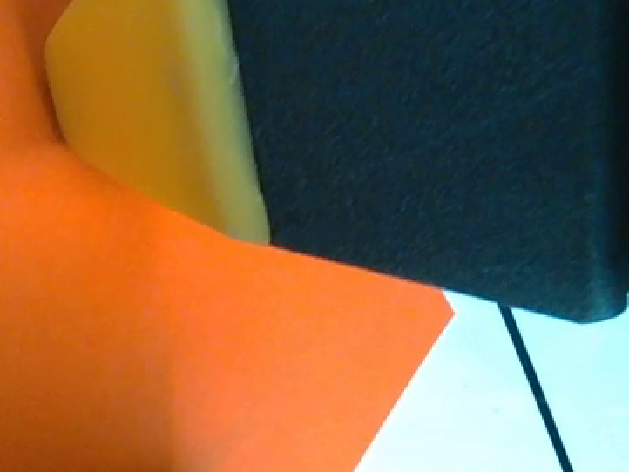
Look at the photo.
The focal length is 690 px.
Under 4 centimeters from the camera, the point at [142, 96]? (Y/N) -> N
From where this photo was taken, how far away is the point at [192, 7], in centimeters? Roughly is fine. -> approximately 6 centimeters
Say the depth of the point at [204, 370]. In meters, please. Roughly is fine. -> approximately 0.10 meters
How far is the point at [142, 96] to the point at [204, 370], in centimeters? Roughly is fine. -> approximately 5 centimeters
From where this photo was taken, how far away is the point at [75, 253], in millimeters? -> approximately 92 millimeters
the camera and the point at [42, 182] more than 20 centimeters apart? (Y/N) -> N
